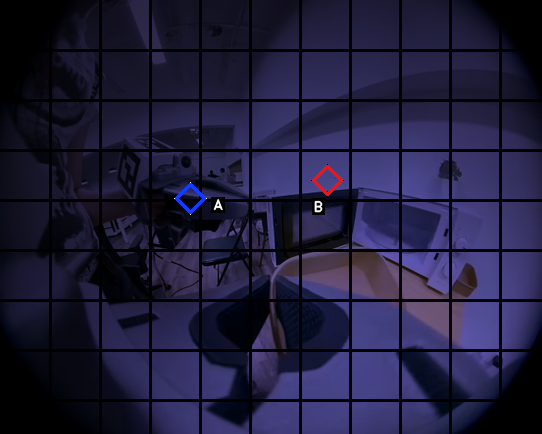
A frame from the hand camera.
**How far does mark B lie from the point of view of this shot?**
roughly 39.6 inches

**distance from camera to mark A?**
roughly 5.0 inches

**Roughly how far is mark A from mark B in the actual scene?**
roughly 42.2 inches

